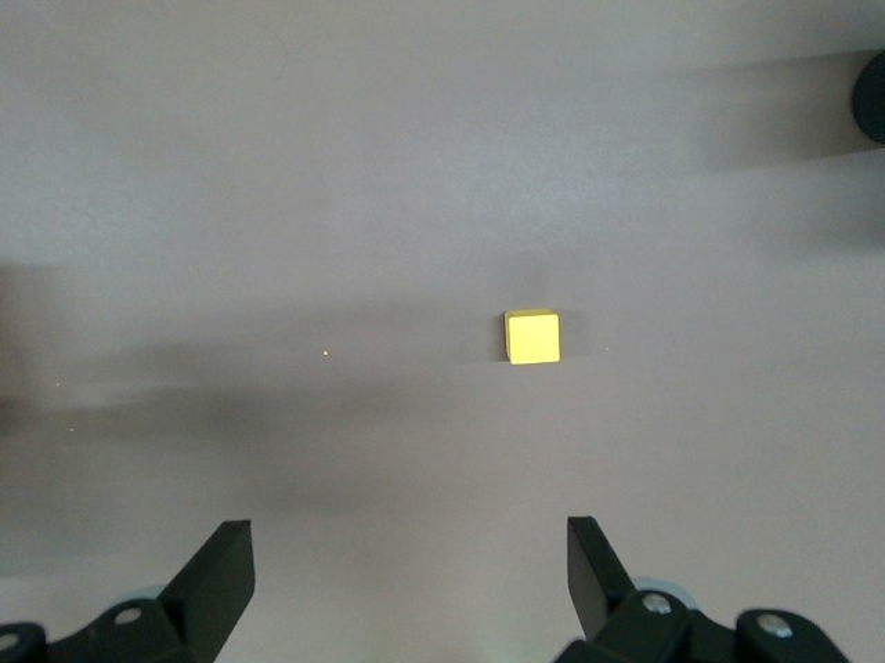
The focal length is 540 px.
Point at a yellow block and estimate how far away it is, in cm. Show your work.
Pixel: (530, 330)
Edge pixels: (530, 309), (534, 362)
Size in the image = √((534 - 530)² + (362 - 309)²) = 53 px
Actual size ≈ 5.4 cm
Distance from the camera = focal length × actual size / size in the image = 540 × 5.4 / 53 = 55.0 cm
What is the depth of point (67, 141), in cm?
56.0
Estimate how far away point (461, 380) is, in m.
0.601
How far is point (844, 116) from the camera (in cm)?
54.2
